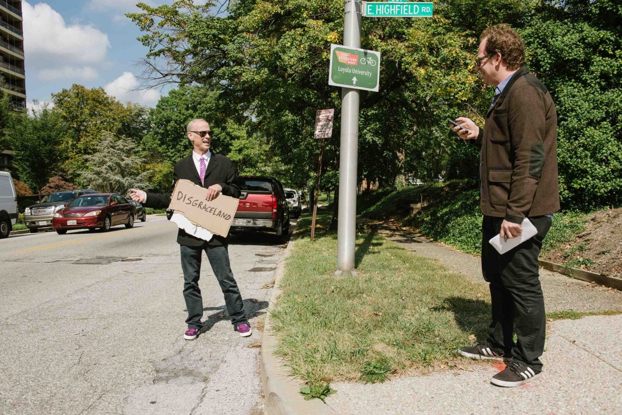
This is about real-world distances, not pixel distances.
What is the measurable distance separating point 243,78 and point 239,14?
324cm

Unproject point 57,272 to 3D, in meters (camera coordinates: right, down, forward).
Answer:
(-4.69, 1.20, 8.48)

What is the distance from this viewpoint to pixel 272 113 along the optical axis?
14.0 m

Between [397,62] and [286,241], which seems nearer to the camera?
[397,62]

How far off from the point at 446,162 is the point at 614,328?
26186 mm

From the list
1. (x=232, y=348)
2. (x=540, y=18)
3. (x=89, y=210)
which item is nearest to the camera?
(x=232, y=348)

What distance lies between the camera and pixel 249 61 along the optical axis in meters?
11.9

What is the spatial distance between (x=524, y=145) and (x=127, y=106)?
6418cm

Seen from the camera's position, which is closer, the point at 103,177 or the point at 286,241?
the point at 286,241

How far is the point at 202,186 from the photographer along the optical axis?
4.43 metres

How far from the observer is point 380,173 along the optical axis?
2086 centimetres

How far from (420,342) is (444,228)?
9.08 m

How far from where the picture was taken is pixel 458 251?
1038 cm

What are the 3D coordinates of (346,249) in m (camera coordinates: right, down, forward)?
(0.53, 0.62, 6.88)

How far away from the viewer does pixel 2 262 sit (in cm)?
969

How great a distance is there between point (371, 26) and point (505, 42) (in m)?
7.85

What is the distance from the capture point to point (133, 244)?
13.1 meters

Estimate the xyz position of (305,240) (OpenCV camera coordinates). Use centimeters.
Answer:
(-14, 86, 1188)

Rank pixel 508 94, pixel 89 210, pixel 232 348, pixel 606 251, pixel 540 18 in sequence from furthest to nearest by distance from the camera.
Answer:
pixel 89 210
pixel 540 18
pixel 606 251
pixel 232 348
pixel 508 94

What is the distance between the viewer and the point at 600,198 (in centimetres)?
940

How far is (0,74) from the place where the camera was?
41250 mm

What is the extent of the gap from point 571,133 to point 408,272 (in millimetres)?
5189

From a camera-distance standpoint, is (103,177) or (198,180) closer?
(198,180)
